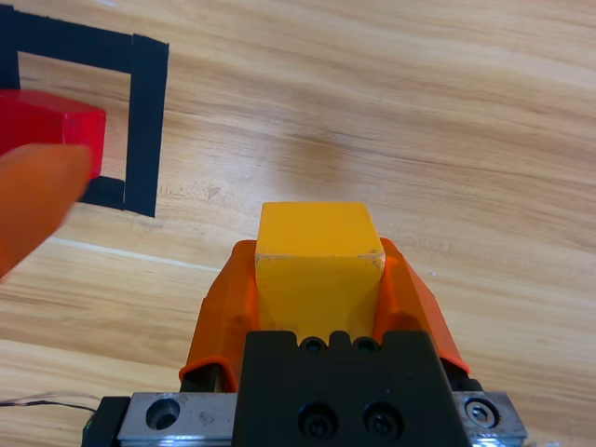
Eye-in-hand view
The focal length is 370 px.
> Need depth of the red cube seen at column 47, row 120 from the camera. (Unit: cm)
The camera is 17.3cm from the red cube seen at column 47, row 120.
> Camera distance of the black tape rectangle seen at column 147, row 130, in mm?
Close to 213mm.
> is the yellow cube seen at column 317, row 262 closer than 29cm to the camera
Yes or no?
Yes
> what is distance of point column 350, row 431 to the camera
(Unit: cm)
That's 6.4cm.
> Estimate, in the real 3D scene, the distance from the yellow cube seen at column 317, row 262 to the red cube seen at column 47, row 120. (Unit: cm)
15.2cm or so.
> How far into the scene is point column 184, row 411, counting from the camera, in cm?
Close to 7.8cm.
